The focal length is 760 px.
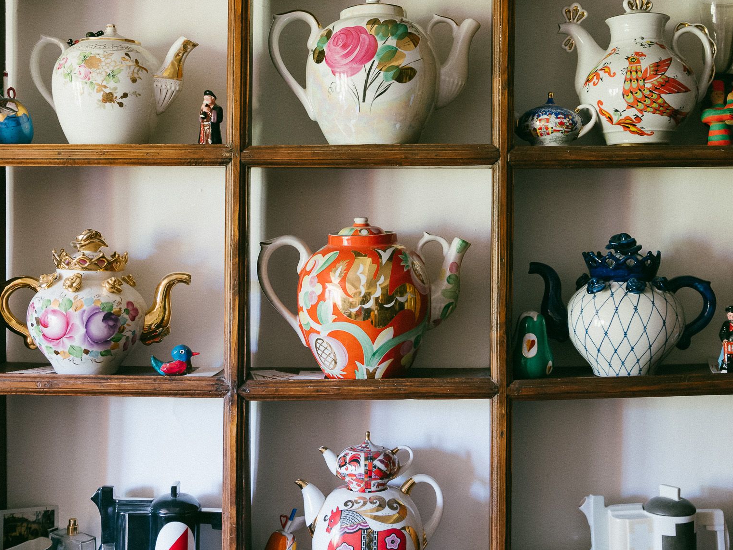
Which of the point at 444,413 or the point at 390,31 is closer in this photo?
the point at 390,31

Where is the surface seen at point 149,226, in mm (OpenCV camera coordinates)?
(-444, -101, 1555)

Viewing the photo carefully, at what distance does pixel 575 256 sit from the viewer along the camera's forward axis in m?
1.54

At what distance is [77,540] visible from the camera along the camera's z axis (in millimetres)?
1518

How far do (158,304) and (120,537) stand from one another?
0.44 metres

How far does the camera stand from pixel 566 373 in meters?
1.49

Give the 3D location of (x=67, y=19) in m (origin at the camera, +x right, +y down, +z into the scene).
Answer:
(-0.62, -0.53, 1.54)

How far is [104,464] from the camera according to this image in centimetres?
159

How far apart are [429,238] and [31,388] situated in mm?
770

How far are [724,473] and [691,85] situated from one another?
31.2 inches

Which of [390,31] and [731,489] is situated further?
[731,489]

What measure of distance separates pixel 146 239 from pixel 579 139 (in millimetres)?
902

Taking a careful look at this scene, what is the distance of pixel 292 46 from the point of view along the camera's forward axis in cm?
153

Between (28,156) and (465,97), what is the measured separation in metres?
0.84

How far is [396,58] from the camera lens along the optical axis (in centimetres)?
132

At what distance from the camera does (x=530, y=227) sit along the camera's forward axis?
60.3 inches

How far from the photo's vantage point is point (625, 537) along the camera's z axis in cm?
144

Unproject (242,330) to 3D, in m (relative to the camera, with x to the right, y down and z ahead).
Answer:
(-0.22, 0.10, 1.37)

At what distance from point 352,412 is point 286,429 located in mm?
136

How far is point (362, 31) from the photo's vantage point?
52.2 inches
